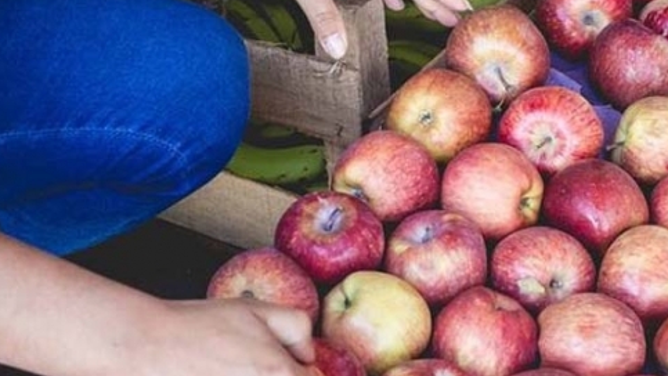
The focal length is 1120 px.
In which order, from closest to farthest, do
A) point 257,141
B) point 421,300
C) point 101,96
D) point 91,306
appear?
point 91,306
point 421,300
point 101,96
point 257,141

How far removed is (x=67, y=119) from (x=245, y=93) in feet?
1.19

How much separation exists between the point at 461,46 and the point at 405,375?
757 millimetres

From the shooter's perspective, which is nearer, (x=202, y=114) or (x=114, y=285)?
(x=114, y=285)

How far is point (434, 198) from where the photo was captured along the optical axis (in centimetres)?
179

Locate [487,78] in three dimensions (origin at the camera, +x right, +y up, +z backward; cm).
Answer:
(27, 20, -199)

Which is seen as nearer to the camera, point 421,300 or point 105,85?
point 421,300

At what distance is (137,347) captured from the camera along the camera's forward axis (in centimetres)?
108

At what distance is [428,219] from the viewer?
5.50ft

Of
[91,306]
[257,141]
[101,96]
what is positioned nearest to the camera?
[91,306]

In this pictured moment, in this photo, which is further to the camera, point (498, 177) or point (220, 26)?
point (220, 26)

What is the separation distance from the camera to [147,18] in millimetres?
2079

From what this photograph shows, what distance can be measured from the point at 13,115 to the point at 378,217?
0.65 m

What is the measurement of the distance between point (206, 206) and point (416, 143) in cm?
91

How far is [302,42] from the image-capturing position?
2.68 meters

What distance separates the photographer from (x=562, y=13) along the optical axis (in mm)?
2184

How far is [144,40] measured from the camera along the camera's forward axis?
205cm

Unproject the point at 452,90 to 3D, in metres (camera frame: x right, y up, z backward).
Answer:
(0.20, 0.16, -1.88)

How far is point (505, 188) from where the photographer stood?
5.65 ft

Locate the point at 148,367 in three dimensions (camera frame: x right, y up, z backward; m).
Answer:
(-0.18, -0.17, -1.07)

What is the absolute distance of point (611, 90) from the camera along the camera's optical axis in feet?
6.73

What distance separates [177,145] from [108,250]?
87cm

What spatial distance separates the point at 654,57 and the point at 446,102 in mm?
416
